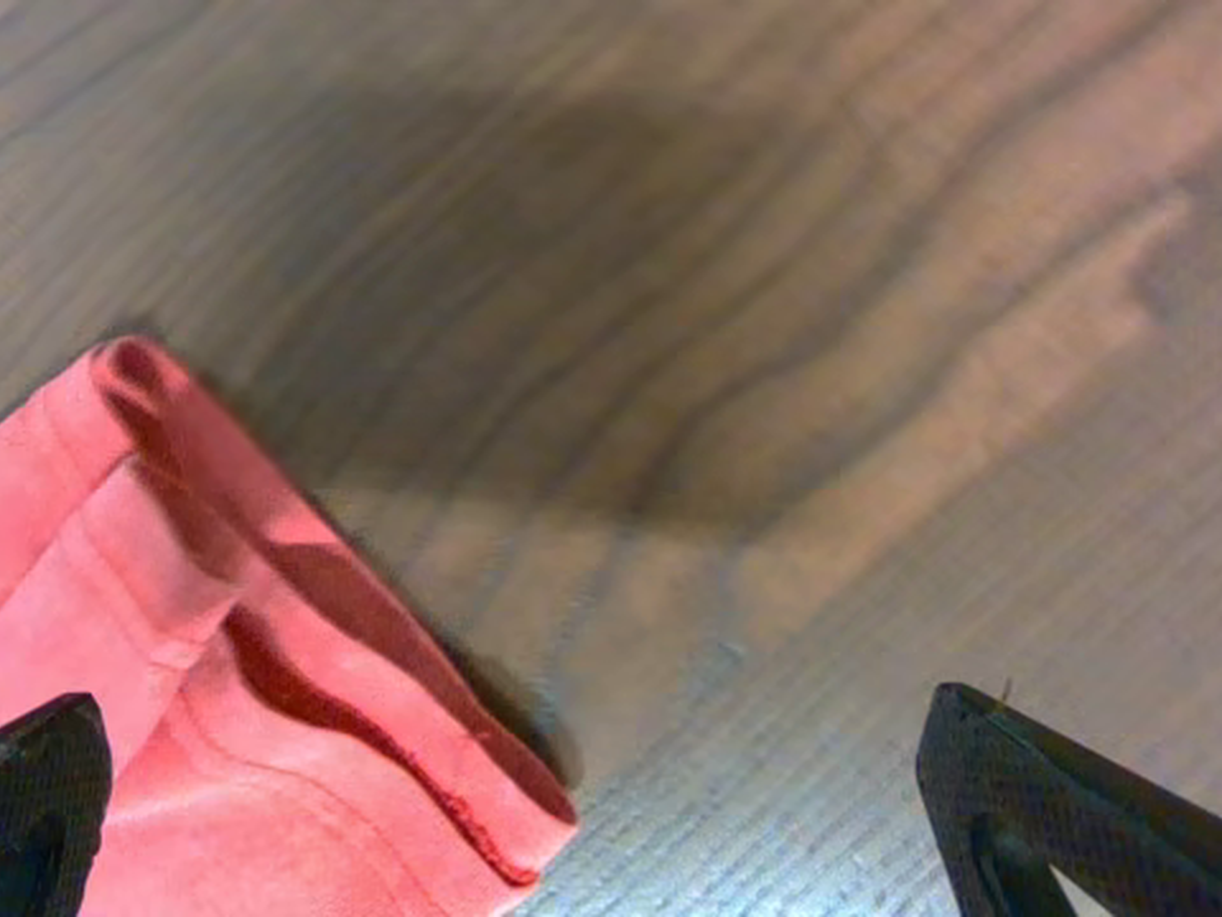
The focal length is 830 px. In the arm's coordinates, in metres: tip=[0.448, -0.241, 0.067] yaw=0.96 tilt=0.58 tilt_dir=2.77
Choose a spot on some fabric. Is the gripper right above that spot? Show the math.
Fabric: at (227, 666)
Spot straight below the gripper: (561, 677)
Gap right in the picture ≈ -0.063 m
Gap up in the picture ≈ 0.002 m
Picture right, in the arm's axes = (cos(yaw), sin(yaw)) = (cos(0.96), sin(0.96)) = (0.574, 0.819)
Picture up, in the arm's axes = (-sin(yaw), cos(yaw)) = (-0.819, 0.574)
Move = gap right × picture right + gap up × picture up = -0.063 × (0.574, 0.819) + 0.002 × (-0.819, 0.574) = (-0.038, -0.050) m
New position = tip + move = (0.448, -0.241) + (-0.038, -0.050) = (0.410, -0.291) m
Length of the move = √((-0.038)² + (-0.050)²) = 0.063 m
Lined up (within 0.02 m)? 0.063 ≥ 0.02, so no
